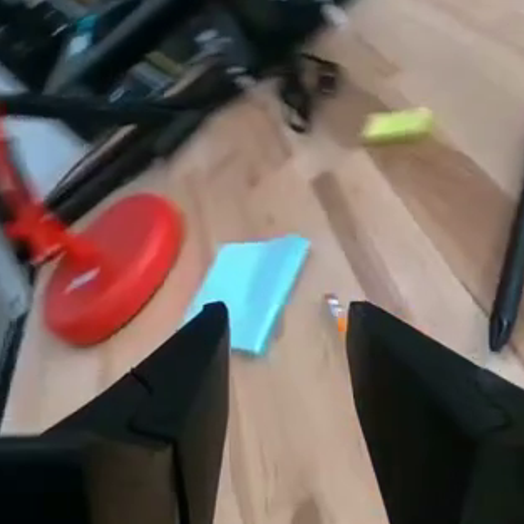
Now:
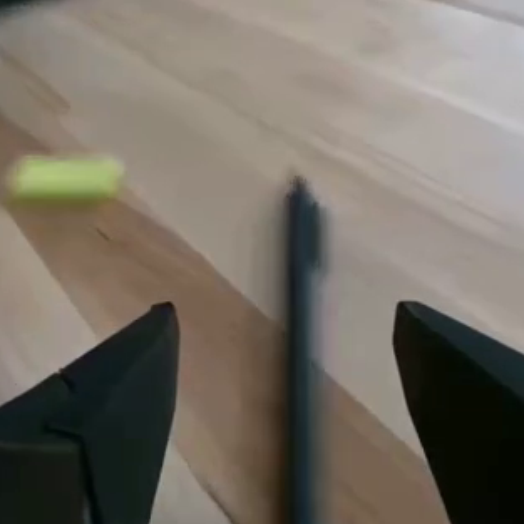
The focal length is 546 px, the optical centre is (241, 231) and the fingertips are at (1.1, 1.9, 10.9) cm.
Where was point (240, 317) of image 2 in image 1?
[497, 201]
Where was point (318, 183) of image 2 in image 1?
out of view
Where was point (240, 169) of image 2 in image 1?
[515, 101]
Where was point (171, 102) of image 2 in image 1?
[470, 54]
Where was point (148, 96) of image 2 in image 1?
[453, 51]
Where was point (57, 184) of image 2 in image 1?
[392, 130]
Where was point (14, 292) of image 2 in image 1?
[370, 195]
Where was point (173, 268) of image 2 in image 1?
[460, 175]
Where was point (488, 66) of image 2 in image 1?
out of view
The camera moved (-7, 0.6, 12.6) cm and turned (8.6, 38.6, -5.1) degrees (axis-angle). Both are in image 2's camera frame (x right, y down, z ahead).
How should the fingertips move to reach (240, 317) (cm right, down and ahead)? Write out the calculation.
Match in image 1: (497, 201)
Lens distortion: small
With the camera's turn undone = (497, 201) rotated by (-8.6, -38.6, 5.1) degrees = (108, 291)
Parallax in x = 108 − 240 = -132 px
Pixels from centre = 108 − 241 = -133 px
Depth = (focal length × move right − pixels from centre × move ahead) / parallax = (546 × (-7) − (-133) × 12.6) / (-132) = (-3822 − (-1675.8)) / (-132) = -2146.2 / (-132) = 16.3 cm
Right of the camera = (x − centre x) × depth / focal length = (240 − 241) × 16.3 / 546 = 0.0 cm
Down from the camera = (y − centre y) × depth / focal length = (317 − 231) × 16.3 / 546 = 2.6 cm
From the fingertips = (right, down, depth) − fingertips = (0.0, 2.6, 16.3) − (1.1, 1.9, 10.9) = (-1.1, 0.7, 5.4) cm
Between the fingers? no
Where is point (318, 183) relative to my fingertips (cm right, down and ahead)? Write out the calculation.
Match in image 1: out of view, so can't triangulate
Depth ≈ 20.8 cm
Right of the camera = (x − centre x) × depth / focal length = (318 − 241) × 20.8 / 546 = 2.9 cm
Down from the camera = (y − centre y) × depth / focal length = (183 − 231) × 20.8 / 546 = -1.8 cm
From the fingertips = (right, down, depth) − fingertips = (2.9, -1.8, 20.8) − (1.1, 1.9, 10.9) = (1.8, -3.7, 9.9) cm
Between the fingers? no
